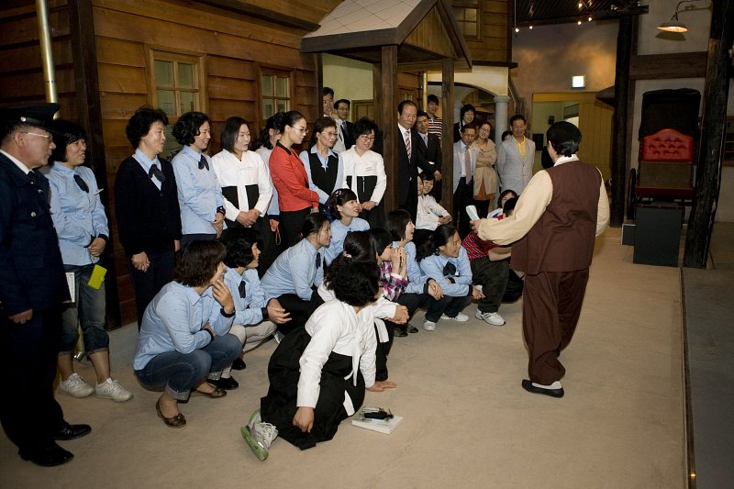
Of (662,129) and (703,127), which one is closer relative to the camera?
(703,127)

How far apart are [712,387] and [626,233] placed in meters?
4.97

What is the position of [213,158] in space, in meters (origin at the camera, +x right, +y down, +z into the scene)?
(-1.25, -0.70, 4.75)

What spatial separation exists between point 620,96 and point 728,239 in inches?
125

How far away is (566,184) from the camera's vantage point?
3.50 m

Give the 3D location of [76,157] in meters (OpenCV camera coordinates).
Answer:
(-1.86, -0.56, 3.75)

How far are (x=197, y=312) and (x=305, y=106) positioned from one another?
4.12 m

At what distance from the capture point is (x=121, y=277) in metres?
4.84

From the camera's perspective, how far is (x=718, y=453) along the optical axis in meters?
2.97

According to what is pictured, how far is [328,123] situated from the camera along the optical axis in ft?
17.6

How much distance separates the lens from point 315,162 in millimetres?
5523

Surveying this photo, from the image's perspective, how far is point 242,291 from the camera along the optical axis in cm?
388

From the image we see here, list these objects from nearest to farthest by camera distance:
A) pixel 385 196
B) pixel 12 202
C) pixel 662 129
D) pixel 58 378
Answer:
pixel 12 202 → pixel 58 378 → pixel 385 196 → pixel 662 129

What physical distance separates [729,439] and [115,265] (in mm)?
4348

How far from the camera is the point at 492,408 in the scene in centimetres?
352

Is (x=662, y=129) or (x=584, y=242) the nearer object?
(x=584, y=242)

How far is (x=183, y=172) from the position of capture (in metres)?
4.32

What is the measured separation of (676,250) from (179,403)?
613cm

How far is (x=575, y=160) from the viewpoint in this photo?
358cm

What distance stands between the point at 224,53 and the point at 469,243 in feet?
9.76

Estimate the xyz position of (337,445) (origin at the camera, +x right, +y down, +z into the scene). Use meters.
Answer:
(-0.16, 1.06, 3.10)

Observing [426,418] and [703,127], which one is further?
[703,127]

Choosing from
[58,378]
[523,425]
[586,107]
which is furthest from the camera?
[586,107]
